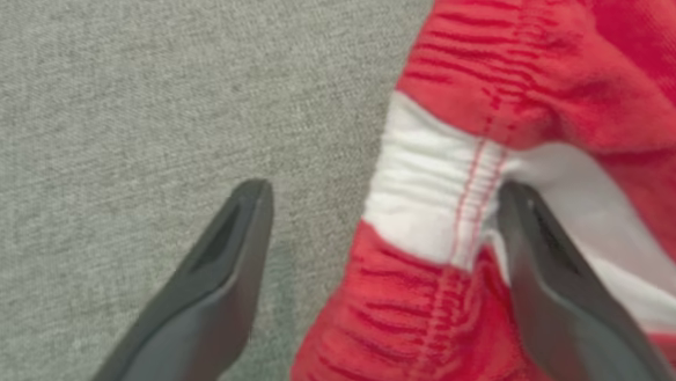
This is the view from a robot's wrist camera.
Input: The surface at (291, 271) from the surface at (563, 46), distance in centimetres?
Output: Roughly 6.8 centimeters.
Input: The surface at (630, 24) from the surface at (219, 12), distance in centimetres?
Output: Roughly 10.7 centimeters.
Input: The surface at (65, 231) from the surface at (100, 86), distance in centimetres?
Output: Roughly 4.0 centimeters.
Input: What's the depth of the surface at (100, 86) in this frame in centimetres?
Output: About 14.4 centimeters from the camera.
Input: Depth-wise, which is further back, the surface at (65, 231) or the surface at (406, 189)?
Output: That would be the surface at (65, 231).
